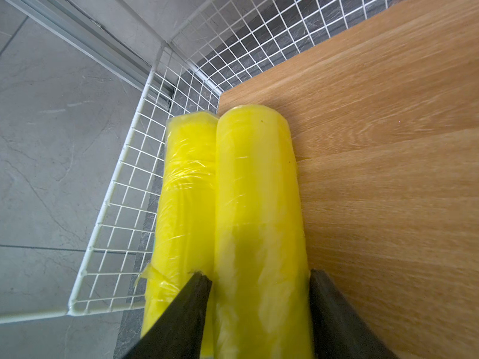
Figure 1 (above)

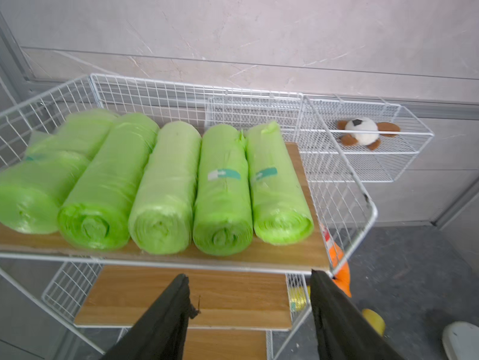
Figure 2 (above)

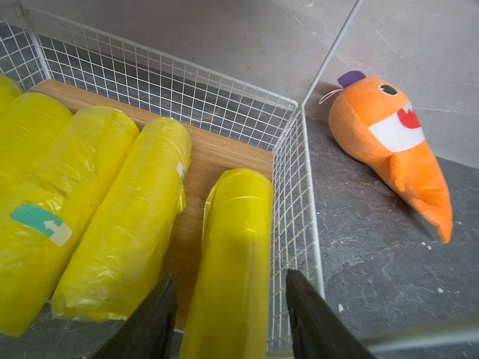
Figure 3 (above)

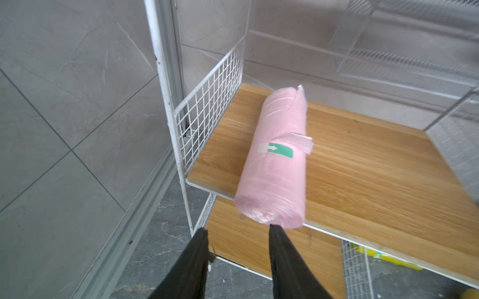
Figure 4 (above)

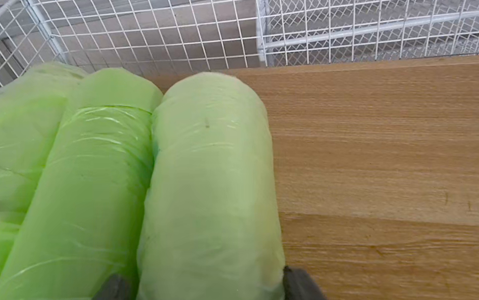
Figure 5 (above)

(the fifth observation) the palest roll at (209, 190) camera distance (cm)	10.4
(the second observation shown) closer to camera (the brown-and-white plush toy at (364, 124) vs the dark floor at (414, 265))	brown-and-white plush toy
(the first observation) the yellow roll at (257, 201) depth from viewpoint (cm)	9.4
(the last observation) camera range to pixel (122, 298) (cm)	9.1
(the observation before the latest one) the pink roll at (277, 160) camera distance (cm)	12.8
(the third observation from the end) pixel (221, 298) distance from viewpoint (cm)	10.2
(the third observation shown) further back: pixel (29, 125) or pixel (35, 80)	pixel (35, 80)
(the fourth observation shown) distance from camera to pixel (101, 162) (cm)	30.2
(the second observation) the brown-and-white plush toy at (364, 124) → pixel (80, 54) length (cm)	54.7
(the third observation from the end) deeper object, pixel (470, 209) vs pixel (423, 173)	pixel (470, 209)
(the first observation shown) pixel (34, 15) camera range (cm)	29.9
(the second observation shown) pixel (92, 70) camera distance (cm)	39.2
